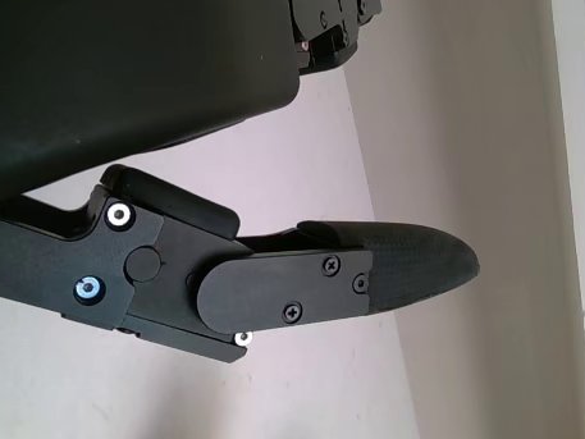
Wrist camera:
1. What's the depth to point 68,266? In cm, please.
7.4 cm
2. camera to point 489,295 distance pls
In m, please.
0.576 m
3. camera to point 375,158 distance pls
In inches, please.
21.8 in
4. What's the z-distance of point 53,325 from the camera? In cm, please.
19.0 cm
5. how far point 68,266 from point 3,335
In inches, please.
4.8 in
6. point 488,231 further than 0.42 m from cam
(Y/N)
Y
